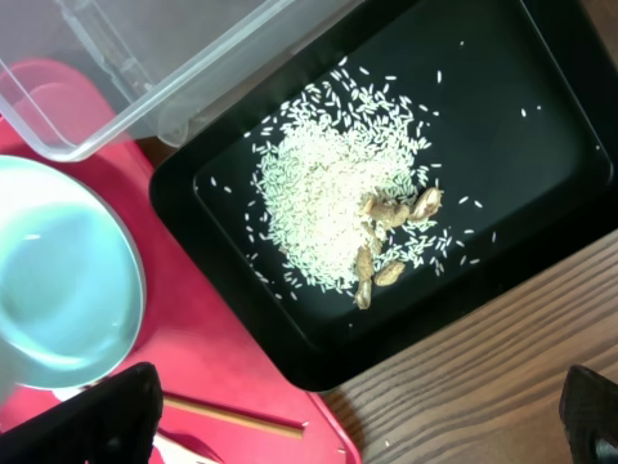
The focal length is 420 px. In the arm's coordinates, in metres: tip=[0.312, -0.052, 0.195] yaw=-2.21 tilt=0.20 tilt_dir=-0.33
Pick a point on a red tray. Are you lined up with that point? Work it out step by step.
Red tray: at (214, 366)
Going straight down, the gripper lands at: (379, 218)
Gap right in the image ≈ -0.131 m
Gap up in the image ≈ -0.129 m
Image right, in the arm's axes = (cos(yaw), sin(yaw)) = (cos(-2.21), sin(-2.21)) = (-0.597, -0.803)
Image up, in the arm's axes = (-sin(yaw), cos(yaw)) = (0.803, -0.597)
Move = gap right × image right + gap up × image up = -0.131 × (-0.597, -0.803) + (-0.129) × (0.803, -0.597) = (-0.025, 0.182) m
Goal = tip + move = (0.312, -0.052) + (-0.025, 0.182) = (0.287, 0.130) m
Distance to move = √((-0.025)² + 0.182²) = 0.184 m
Lined up (within 0.02 m)? 0.184 ≥ 0.02, so no
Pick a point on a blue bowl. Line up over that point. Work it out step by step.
Blue bowl: at (45, 253)
Going straight down, the gripper lands at: (379, 218)
Gap right in the image ≈ -0.256 m
Gap up in the image ≈ -0.037 m
Image right, in the arm's axes = (cos(yaw), sin(yaw)) = (cos(-2.21), sin(-2.21)) = (-0.597, -0.803)
Image up, in the arm's axes = (-sin(yaw), cos(yaw)) = (0.803, -0.597)
Move = gap right × image right + gap up × image up = -0.256 × (-0.597, -0.803) + (-0.037) × (0.803, -0.597) = (0.123, 0.228) m
Goal = tip + move = (0.312, -0.052) + (0.123, 0.228) = (0.435, 0.176) m
Distance to move = √(0.123² + 0.228²) = 0.259 m
Lined up before the move (within 0.02 m)? 0.259 ≥ 0.02, so no
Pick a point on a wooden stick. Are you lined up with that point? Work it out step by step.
Wooden stick: at (197, 407)
Going straight down, the gripper lands at: (379, 218)
Gap right in the image ≈ -0.149 m
Gap up in the image ≈ -0.169 m
Image right, in the arm's axes = (cos(yaw), sin(yaw)) = (cos(-2.21), sin(-2.21)) = (-0.597, -0.803)
Image up, in the arm's axes = (-sin(yaw), cos(yaw)) = (0.803, -0.597)
Move = gap right × image right + gap up × image up = -0.149 × (-0.597, -0.803) + (-0.169) × (0.803, -0.597) = (-0.047, 0.221) m
Goal = tip + move = (0.312, -0.052) + (-0.047, 0.221) = (0.265, 0.169) m
Distance to move = √((-0.047)² + 0.221²) = 0.226 m
Lined up (within 0.02 m)? 0.226 ≥ 0.02, so no
